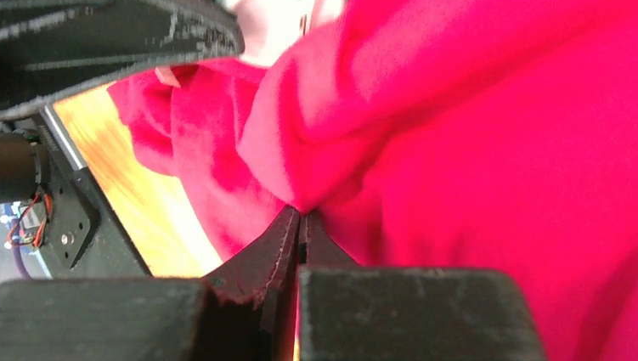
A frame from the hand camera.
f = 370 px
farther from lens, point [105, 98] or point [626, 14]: Point [105, 98].
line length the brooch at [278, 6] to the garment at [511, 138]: 84 mm.
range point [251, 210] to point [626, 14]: 150 mm.
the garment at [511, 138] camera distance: 118 mm.
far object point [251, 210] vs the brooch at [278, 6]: Point [251, 210].
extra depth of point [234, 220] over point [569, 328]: 70 mm.
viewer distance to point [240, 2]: 101 mm.
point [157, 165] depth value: 224 mm.
